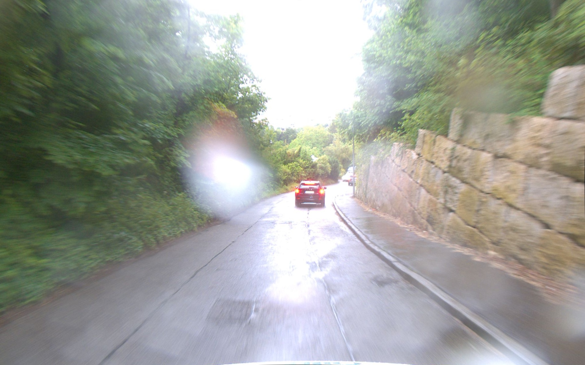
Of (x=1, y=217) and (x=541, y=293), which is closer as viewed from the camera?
(x=541, y=293)

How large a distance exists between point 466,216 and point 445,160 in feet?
6.70

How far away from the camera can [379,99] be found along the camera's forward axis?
82.1ft

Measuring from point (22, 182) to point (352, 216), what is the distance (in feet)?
40.9

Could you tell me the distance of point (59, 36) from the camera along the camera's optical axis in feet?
26.3

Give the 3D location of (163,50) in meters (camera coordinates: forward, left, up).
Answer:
(10.46, 2.85, 2.61)

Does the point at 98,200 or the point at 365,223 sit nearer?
the point at 98,200

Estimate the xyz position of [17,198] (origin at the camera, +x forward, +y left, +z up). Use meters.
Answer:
(7.27, 4.14, -0.26)

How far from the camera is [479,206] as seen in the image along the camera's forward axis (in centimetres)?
953

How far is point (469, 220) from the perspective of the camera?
9941 mm

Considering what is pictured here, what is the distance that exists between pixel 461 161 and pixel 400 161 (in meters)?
7.12

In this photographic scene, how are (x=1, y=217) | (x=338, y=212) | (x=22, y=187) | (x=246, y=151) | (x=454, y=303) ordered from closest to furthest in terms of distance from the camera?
(x=454, y=303) → (x=1, y=217) → (x=22, y=187) → (x=338, y=212) → (x=246, y=151)

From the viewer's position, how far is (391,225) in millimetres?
14844

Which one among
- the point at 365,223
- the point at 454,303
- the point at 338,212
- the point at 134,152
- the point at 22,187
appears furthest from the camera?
the point at 338,212

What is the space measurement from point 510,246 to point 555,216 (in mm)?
1318

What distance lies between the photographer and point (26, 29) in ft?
28.2

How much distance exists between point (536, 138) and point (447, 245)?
11.3ft

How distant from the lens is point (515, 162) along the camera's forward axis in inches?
325

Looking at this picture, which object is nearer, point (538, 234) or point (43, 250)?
point (43, 250)

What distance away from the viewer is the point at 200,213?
15312mm

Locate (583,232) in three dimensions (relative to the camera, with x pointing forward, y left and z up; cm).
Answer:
(616, -358, -64)

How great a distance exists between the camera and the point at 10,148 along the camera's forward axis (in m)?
7.37

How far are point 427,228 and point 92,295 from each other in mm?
8848
